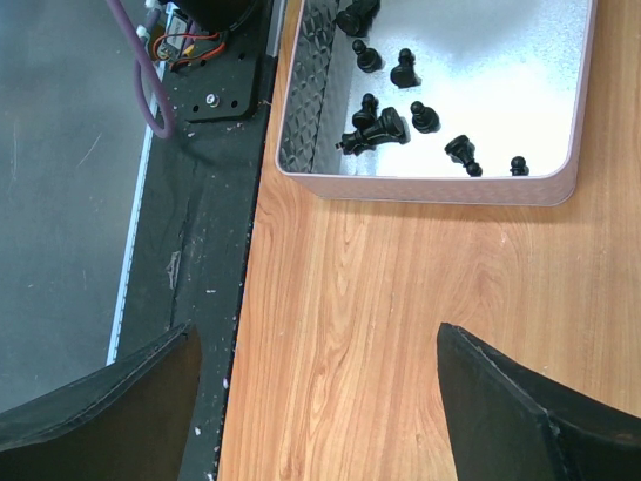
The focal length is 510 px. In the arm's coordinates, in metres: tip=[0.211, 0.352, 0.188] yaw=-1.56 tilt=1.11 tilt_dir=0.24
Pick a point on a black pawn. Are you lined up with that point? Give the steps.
Black pawn: pixel (424, 116)
Going straight down, the gripper lands at: (435, 355)
Error right in the image: about 0.005 m, ignoring height (the point only appears left of the landing spot because of the viewpoint)
Error up in the image: about 0.149 m
Image right, in the arm's axes = (cos(yaw), sin(yaw)) = (cos(-1.56), sin(-1.56)) = (0.011, -1.000)
Image up, in the arm's axes = (-sin(yaw), cos(yaw)) = (1.000, 0.011)
Move = error right * image right + error up * image up = 0.005 * (0.011, -1.000) + 0.149 * (1.000, 0.011) = (0.149, -0.003) m
Goal = tip + move = (0.211, 0.352) + (0.149, -0.003) = (0.360, 0.349) m
Length of the move = sqrt(0.149^2 + (-0.003)^2) = 0.149 m
Lined up (within 0.02 m)? 0.149 >= 0.02, so no
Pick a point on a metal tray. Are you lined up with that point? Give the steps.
Metal tray: pixel (500, 49)
Going straight down, the gripper lands at: (435, 355)
Error right in the image: about 0.053 m
Error up in the image: about 0.185 m
Image right, in the arm's axes = (cos(yaw), sin(yaw)) = (cos(-1.56), sin(-1.56)) = (0.011, -1.000)
Image up, in the arm's axes = (-sin(yaw), cos(yaw)) = (1.000, 0.011)
Move = error right * image right + error up * image up = 0.053 * (0.011, -1.000) + 0.185 * (1.000, 0.011) = (0.186, -0.051) m
Goal = tip + move = (0.211, 0.352) + (0.186, -0.051) = (0.397, 0.301) m
Length of the move = sqrt(0.186^2 + (-0.051)^2) = 0.193 m
Lined up (within 0.02 m)? 0.193 >= 0.02, so no
